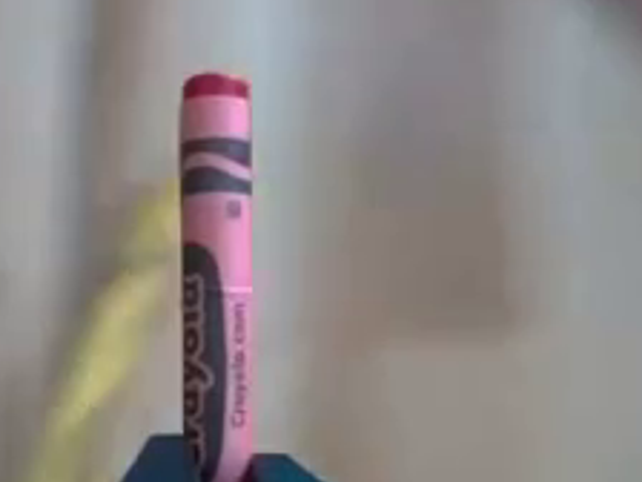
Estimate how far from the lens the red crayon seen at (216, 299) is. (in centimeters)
10.2 cm.
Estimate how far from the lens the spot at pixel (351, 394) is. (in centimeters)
16.8 cm.
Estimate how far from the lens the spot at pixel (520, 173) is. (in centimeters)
17.9 cm.
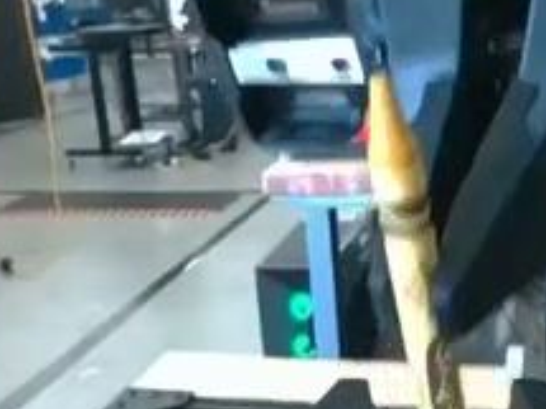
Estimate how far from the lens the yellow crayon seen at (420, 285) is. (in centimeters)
13.3 cm.
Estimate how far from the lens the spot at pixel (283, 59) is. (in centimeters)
22.6 cm.
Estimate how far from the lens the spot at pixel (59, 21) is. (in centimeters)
602.3 cm.
